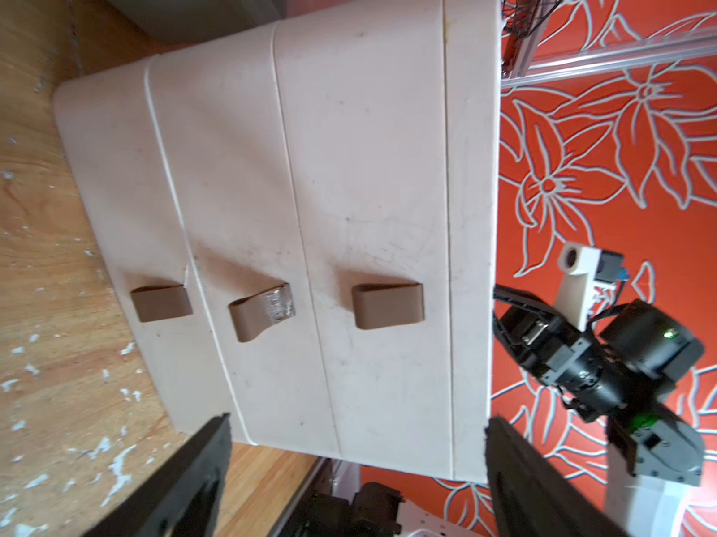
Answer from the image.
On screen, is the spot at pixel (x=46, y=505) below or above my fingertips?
below
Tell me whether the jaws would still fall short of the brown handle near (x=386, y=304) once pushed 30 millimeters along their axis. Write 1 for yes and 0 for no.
1
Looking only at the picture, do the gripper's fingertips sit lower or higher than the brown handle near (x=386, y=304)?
lower
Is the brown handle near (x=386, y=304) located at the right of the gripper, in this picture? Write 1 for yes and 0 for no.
1
